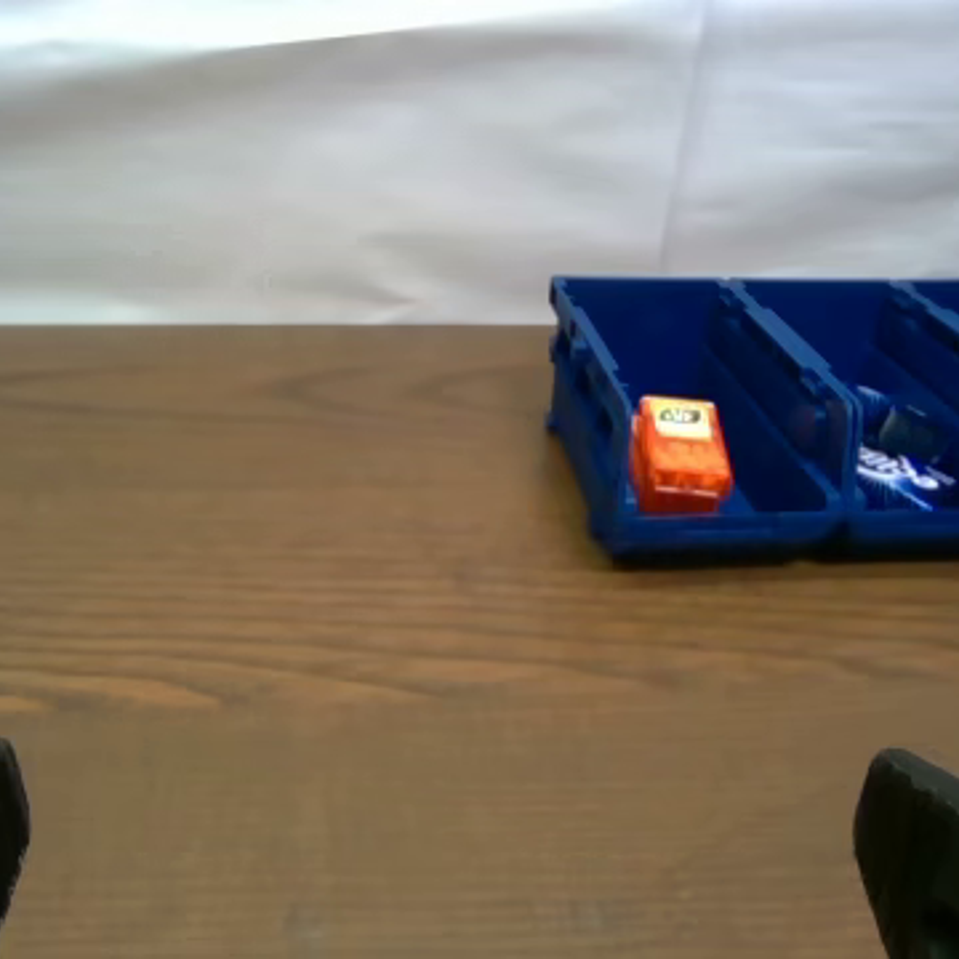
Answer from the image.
<question>Estimate how much forward motion is left before the fingertips draw even with the orange candy.</question>
<answer>27.8 cm</answer>
<question>Is the orange candy leftward or rightward of the gripper?</question>
<answer>Right</answer>
